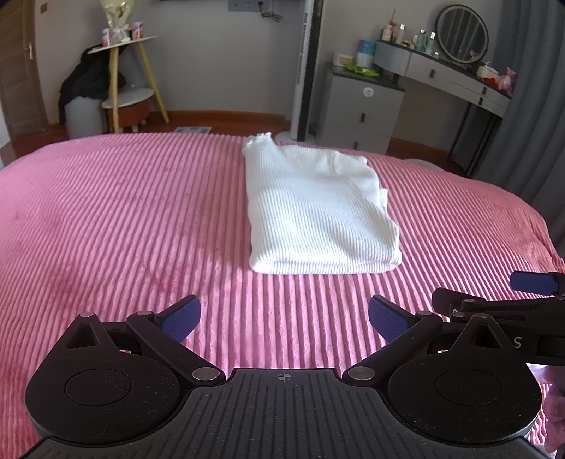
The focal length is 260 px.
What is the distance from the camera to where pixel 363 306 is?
292 mm

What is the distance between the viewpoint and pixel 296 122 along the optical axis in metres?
1.531

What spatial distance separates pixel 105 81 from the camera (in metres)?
1.290

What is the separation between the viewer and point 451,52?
1160mm

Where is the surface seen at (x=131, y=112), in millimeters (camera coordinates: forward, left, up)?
(1475, 1041, 843)

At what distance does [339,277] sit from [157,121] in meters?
2.008

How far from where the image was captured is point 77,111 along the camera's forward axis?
127.9cm

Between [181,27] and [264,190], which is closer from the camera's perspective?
[264,190]

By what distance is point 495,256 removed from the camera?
369 mm

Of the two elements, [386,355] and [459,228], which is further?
[459,228]

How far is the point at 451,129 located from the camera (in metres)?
1.631

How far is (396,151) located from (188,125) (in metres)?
1.545

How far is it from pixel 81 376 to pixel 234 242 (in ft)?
0.974

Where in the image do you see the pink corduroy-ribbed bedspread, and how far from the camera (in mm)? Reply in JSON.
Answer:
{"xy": [123, 219], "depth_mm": 357}

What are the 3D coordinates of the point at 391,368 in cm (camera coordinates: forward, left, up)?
(6.2, -3.0, -3.7)

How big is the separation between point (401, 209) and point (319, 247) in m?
0.217

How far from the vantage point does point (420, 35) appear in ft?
3.593

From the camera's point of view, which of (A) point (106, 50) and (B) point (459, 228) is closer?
(B) point (459, 228)
